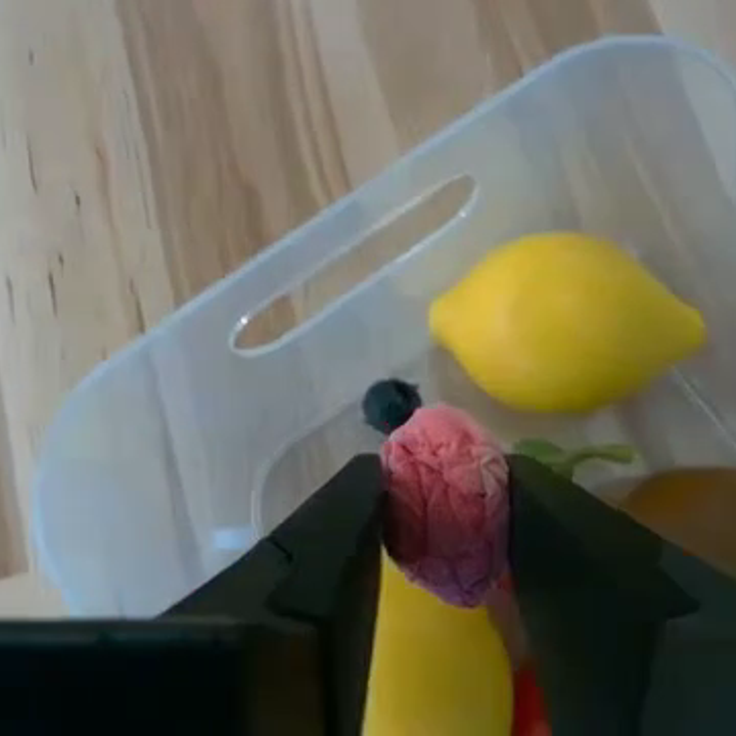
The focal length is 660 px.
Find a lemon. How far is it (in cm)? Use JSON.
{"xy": [559, 324], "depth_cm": 14.3}
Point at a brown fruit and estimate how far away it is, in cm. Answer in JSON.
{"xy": [722, 512], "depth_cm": 12.6}
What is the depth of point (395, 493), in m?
0.099
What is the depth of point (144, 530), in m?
0.178
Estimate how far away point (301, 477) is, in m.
0.178
